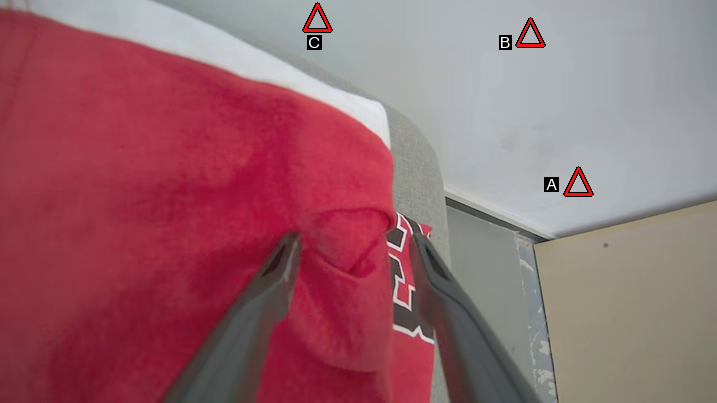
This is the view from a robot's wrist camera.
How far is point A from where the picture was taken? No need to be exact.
Point A sits 0.55 m from the camera.

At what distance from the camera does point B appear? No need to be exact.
Along the camera's viewing axis, point B is 0.32 m out.

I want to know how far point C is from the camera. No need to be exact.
The distance from the camera to point C comes out to 0.34 m.

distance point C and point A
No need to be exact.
Measured point to point, point C and point A are 0.58 m apart.

